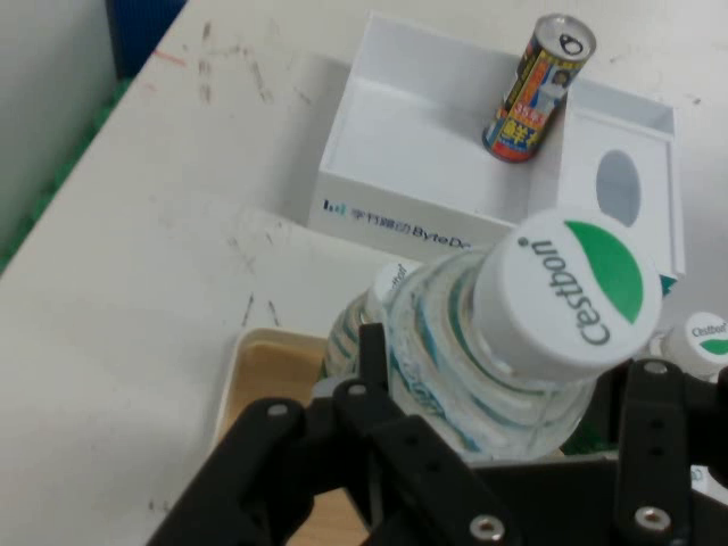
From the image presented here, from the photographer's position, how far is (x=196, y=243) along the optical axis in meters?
0.565

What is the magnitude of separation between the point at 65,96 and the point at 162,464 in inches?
20.50

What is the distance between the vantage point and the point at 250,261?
22.31 inches

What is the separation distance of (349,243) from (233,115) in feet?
0.554

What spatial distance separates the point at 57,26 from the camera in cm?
75.0

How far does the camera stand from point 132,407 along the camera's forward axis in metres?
0.488

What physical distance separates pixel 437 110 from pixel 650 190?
21.8cm

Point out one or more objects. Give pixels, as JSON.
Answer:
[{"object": "held water bottle", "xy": [501, 364]}]

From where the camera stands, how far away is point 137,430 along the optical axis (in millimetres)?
480

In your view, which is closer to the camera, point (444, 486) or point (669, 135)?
point (444, 486)

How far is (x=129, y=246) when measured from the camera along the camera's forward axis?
0.552 m

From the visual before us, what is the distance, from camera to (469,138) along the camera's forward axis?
0.681 meters

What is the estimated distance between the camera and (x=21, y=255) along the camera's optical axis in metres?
0.529

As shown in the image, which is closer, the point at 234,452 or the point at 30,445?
the point at 234,452

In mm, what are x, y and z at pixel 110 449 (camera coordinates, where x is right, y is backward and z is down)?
(-172, -470, 121)

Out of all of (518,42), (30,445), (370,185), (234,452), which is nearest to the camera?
(234,452)

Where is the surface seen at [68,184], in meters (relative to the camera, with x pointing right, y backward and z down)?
(-0.243, -0.570, -0.072)

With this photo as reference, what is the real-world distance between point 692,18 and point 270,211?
622 mm
